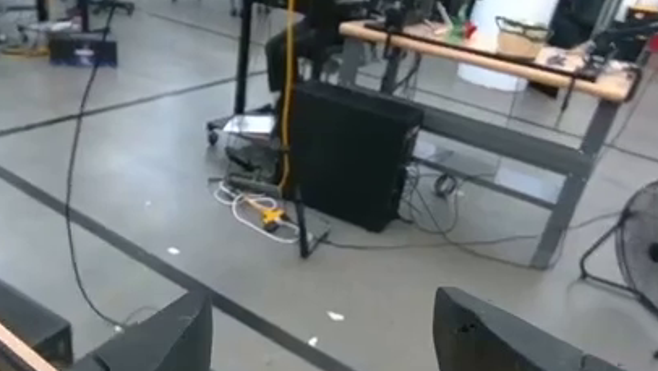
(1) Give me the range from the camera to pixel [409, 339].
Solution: The depth is 1884 mm.
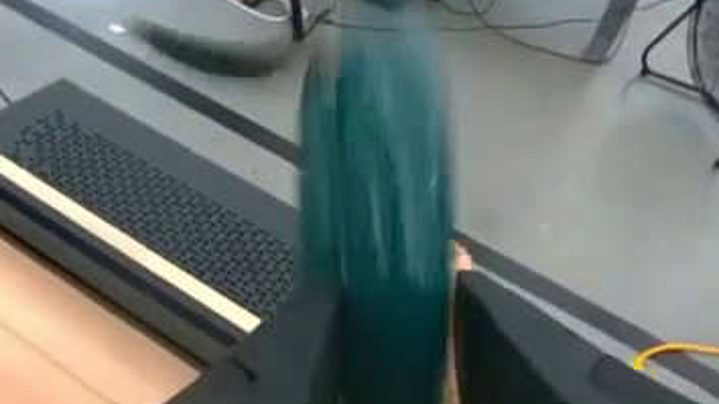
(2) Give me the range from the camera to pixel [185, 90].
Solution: The depth is 1802 mm.
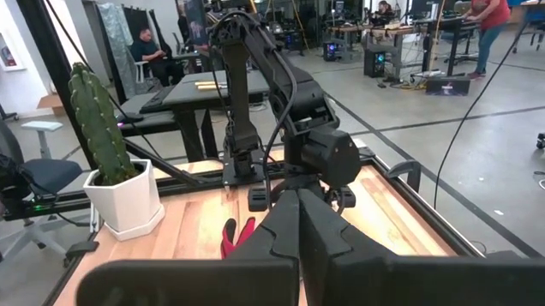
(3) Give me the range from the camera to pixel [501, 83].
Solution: The depth is 4054 mm.
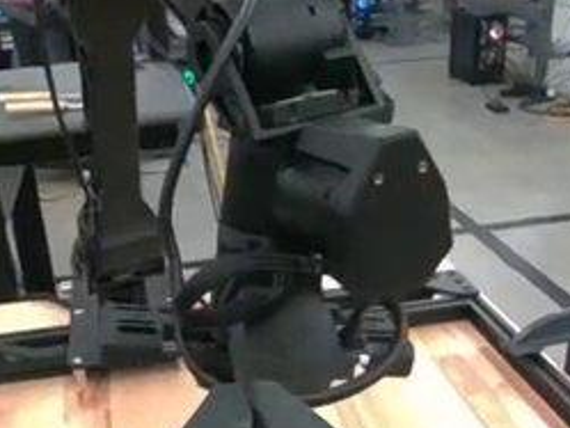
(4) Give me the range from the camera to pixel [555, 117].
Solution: The depth is 4676 mm.
